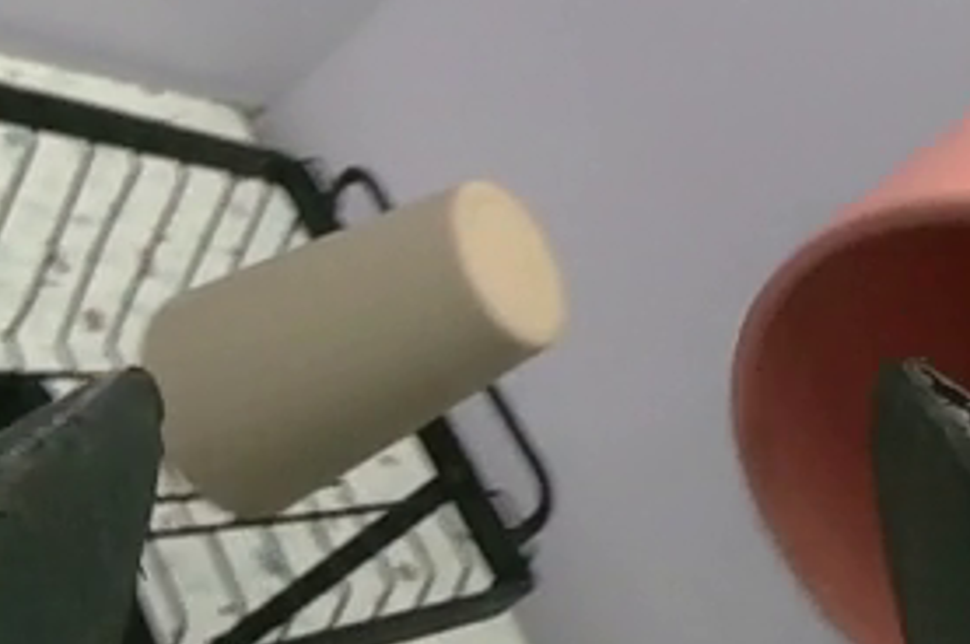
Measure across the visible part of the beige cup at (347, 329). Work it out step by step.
Physical span ~ 7.1 cm
Endpoints: (311, 243), (395, 439)
Span in the image = sqrt((395 - 311)**2 + (439 - 243)**2) = 213 px
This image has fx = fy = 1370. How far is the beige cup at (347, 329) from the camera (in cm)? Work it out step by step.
Depth = focal length * physical span / span in the image = 1370 * 7.1 / 213 = 45.7 cm
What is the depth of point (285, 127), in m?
1.16
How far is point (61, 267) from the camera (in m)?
0.80
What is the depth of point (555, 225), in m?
1.02
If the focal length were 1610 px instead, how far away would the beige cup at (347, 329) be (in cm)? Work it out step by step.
Depth = focal length * physical span / span in the image = 1610 * 7.1 / 213 = 53.7 cm
